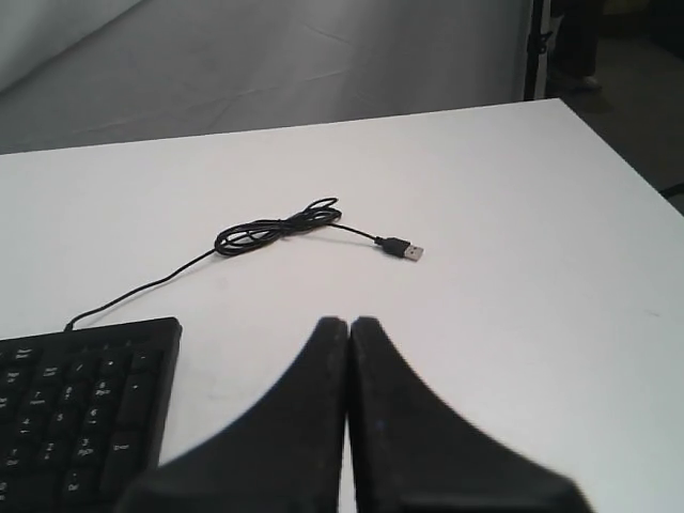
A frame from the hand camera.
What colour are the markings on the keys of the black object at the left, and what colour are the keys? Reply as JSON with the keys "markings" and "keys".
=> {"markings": "white", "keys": "black"}
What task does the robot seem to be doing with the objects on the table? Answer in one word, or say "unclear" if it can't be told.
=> Unclear
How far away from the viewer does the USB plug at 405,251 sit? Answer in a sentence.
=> I'd estimate 0.432 m.
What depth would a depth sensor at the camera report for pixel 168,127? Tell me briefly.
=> Close to 1.106 m.
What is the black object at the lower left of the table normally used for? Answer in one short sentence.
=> It is used for typing text and numbers into a computer.
